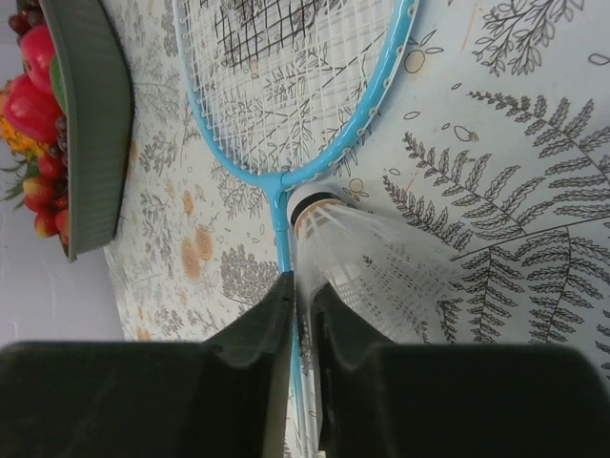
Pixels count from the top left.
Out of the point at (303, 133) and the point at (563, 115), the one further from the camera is the point at (303, 133).
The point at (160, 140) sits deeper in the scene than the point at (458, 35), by 0.22 metres.
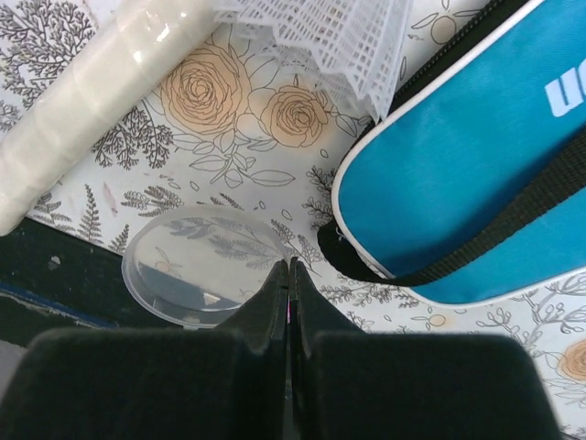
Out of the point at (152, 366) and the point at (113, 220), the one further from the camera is the point at (113, 220).
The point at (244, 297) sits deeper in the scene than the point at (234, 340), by 0.18 metres.
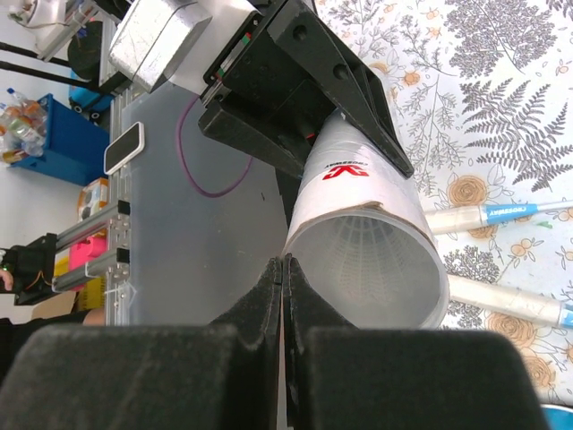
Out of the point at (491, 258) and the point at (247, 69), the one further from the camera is the point at (491, 258).
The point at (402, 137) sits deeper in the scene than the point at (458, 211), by 0.08 metres.
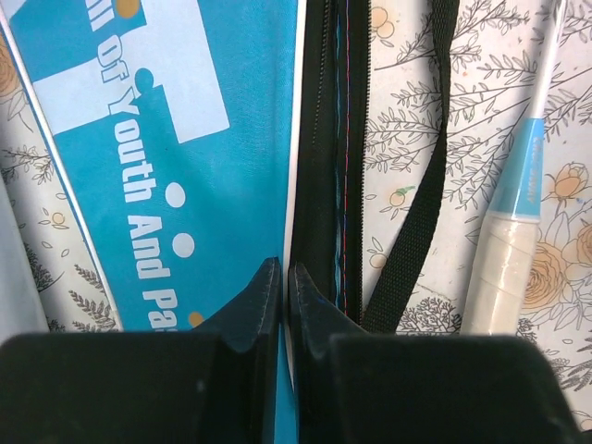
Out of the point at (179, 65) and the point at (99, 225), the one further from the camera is the point at (99, 225).
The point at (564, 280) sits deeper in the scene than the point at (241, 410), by 0.14 metres.
